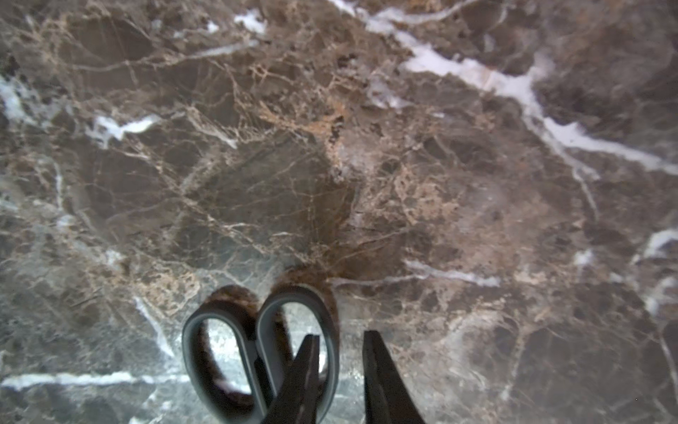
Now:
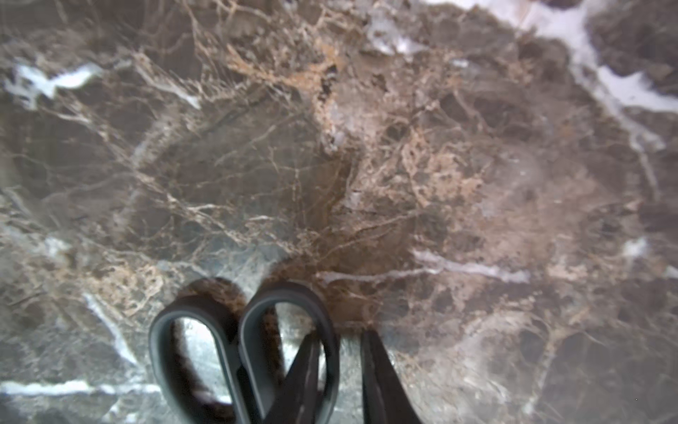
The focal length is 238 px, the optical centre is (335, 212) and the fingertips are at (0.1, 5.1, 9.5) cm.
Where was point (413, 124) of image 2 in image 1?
[403, 160]
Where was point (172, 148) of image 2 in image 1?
[213, 178]
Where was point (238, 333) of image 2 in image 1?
[255, 330]
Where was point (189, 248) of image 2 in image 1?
[223, 258]
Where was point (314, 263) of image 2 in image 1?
[325, 270]
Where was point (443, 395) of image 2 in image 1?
[432, 383]
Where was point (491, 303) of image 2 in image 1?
[469, 304]
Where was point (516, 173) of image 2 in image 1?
[485, 198]
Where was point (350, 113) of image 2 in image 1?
[353, 152]
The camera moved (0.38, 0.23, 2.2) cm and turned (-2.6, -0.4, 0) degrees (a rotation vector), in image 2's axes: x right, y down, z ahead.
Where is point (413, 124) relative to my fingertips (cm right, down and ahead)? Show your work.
Match in image 1: (403, 160)
Lens distortion: small
Without the rotation = (403, 160) rotated by (2.6, 0.4, 0) degrees = (406, 148)
Shift in y = 148 - 124 = 24 px
Pixels from centre = 148 - 212 = -64 px
Depth = (focal length · move down - pixels from centre · move ahead) / shift = (238 · 0.23 - (-64) · 2.2) / 24 = (54.74 - (-140.8)) / 24 = 195.54 / 24 = 8.1 cm
Right of the camera ≈ 2.7 cm
Down from the camera ≈ -2.8 cm
Offset = (right, down, depth) - fingertips = (2.7, -2.8, 8.1) - (0.1, 5.1, 9.5) = (2.6, -7.9, -1.4) cm
If I closed now, would that point be between the fingertips? no
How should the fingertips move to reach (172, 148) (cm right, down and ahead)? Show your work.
Match in image 1: (213, 178)
Lens distortion: small
Without the rotation = (213, 178) rotated by (2.6, 0.4, 0) degrees = (214, 167)
Shift in x = 214 - 172 = 42 px
Pixels from centre = 214 - 335 = -121 px
Depth = (focal length · move right - pixels from centre · move ahead) / shift = (238 · 0.38 - (-121) · 2.2) / 42 = (90.44 - (-266.2)) / 42 = 356.64 / 42 = 8.5 cm
Right of the camera ≈ -5.8 cm
Down from the camera ≈ -2.1 cm
Offset = (right, down, depth) - fingertips = (-5.8, -2.1, 8.5) - (0.1, 5.1, 9.5) = (-5.9, -7.2, -1.0) cm
If I closed now, would that point be between the fingertips? no
